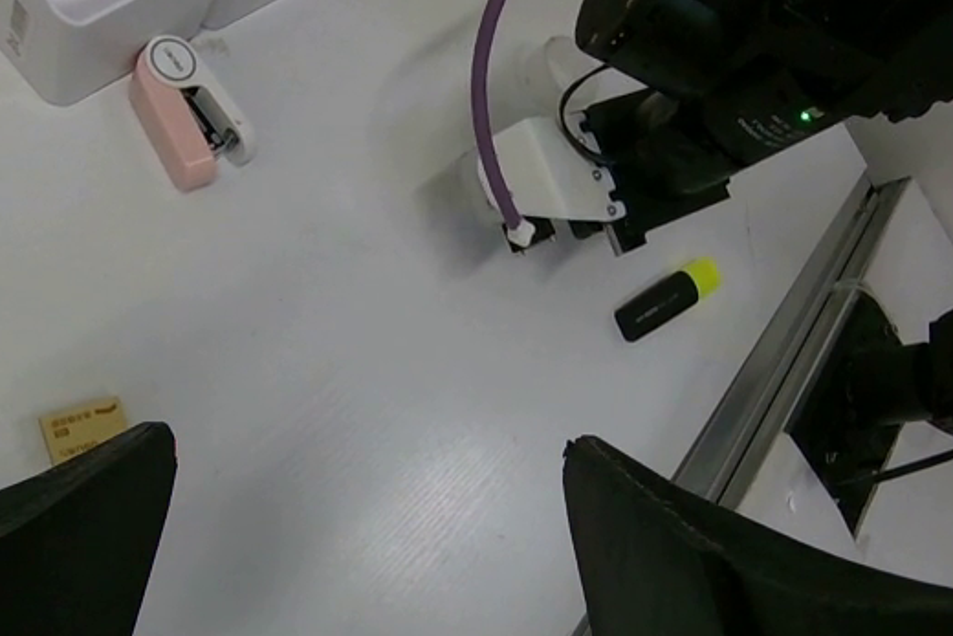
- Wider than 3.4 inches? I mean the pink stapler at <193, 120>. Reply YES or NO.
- NO
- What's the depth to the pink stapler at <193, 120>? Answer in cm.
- The camera is 33.7 centimeters from the pink stapler at <193, 120>.
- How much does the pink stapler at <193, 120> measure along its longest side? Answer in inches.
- Around 2.4 inches long.
